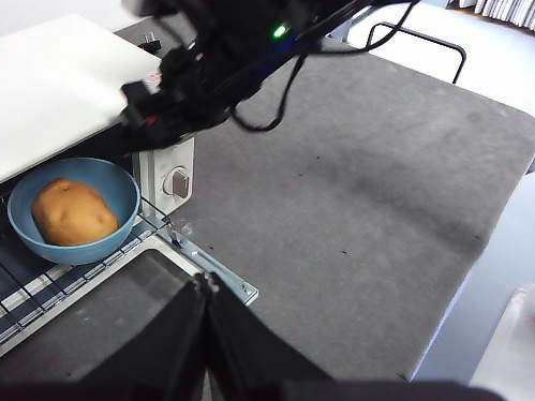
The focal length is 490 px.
Test item: indicate whether the potato is located left or right of the gripper.
Left
Please say whether the bowl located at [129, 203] lies to the right of the robot's hand. Return a boolean.
False
Forward distance along the gripper's axis, fingertips to the potato?
32 centimetres
Tell me how much farther the gripper must advance to line up with the bowl.
36 centimetres
